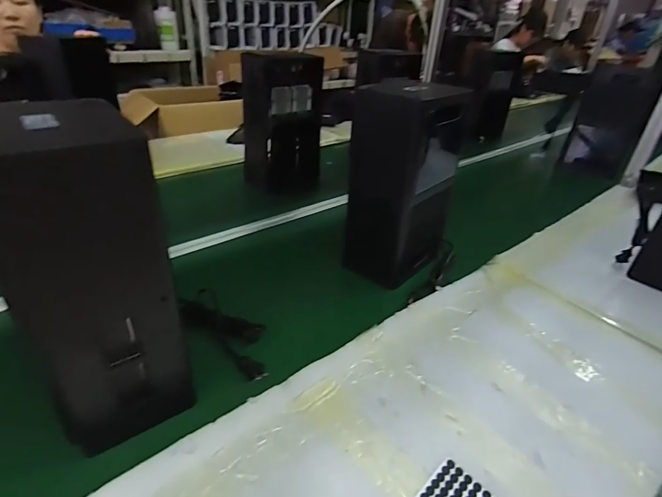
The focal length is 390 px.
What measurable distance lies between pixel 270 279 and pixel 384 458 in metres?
0.41

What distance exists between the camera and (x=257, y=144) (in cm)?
107.4

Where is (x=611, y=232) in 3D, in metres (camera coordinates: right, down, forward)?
(0.616, -0.035, 0.862)

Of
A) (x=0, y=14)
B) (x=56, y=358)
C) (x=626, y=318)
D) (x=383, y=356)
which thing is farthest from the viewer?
(x=0, y=14)

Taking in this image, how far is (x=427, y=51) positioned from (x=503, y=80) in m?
0.34

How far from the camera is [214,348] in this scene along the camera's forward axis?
58.6 centimetres

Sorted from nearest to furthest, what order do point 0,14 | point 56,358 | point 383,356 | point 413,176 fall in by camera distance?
point 56,358 → point 383,356 → point 413,176 → point 0,14

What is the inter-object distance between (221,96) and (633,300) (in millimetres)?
1900

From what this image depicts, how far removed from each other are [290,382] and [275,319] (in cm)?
15.4

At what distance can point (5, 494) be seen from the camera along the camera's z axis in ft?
2.16

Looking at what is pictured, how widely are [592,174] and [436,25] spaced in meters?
0.87

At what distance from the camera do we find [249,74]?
3.314ft

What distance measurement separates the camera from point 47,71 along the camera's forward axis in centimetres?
99.2

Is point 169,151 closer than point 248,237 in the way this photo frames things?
No

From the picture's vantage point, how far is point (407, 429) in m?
0.49

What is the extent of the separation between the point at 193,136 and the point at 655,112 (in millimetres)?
1570

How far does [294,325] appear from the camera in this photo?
65.8 cm

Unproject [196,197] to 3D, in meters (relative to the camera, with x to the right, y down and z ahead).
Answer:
(-0.355, -0.135, 1.037)

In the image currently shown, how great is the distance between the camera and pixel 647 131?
1238 millimetres

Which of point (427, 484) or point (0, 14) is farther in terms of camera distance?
point (0, 14)

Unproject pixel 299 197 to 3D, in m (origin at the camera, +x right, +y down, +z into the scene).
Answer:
(-0.097, -0.157, 1.206)

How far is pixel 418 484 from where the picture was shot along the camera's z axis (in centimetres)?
44.0

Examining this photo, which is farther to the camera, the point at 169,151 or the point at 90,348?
the point at 169,151
